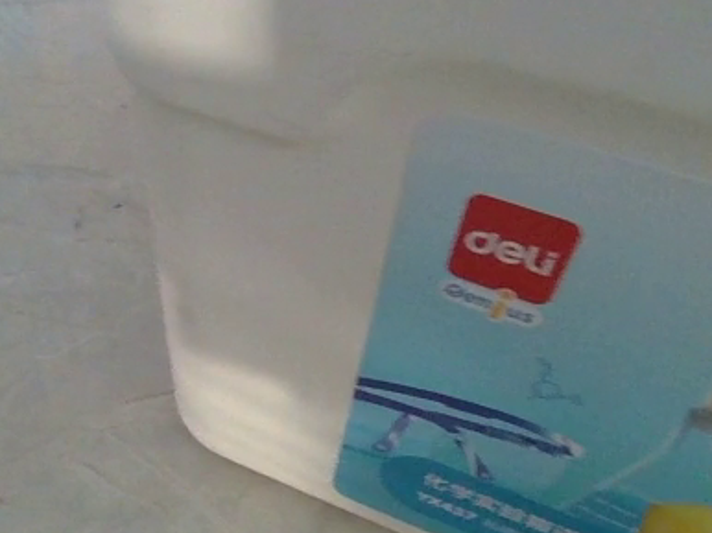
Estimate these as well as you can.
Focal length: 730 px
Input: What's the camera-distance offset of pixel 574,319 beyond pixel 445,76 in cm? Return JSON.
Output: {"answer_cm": 2.1}
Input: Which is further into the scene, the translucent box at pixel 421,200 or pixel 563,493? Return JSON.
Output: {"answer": "pixel 563,493"}
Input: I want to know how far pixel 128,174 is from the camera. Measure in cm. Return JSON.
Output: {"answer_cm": 26.7}
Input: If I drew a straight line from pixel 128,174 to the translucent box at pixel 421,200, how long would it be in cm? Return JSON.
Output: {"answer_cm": 19.2}
